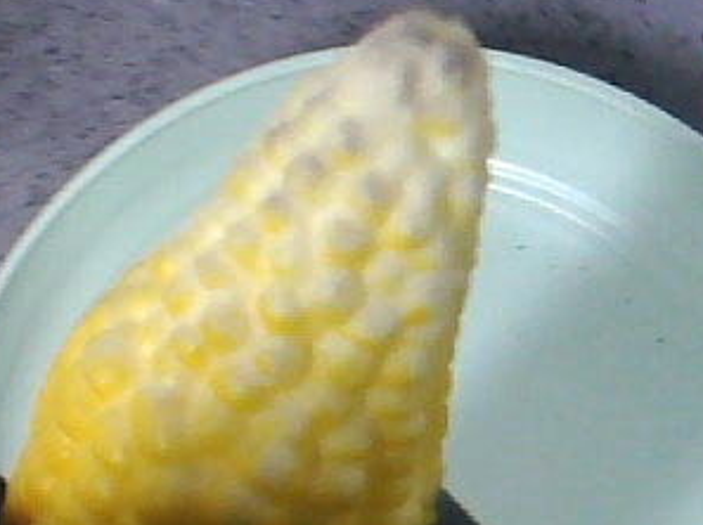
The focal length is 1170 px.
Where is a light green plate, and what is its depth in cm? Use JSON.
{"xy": [685, 436], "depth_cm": 20.9}
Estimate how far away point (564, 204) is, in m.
0.22
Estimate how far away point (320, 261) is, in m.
0.09
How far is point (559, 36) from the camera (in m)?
0.24
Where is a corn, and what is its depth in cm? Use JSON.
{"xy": [228, 478], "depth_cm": 9.2}
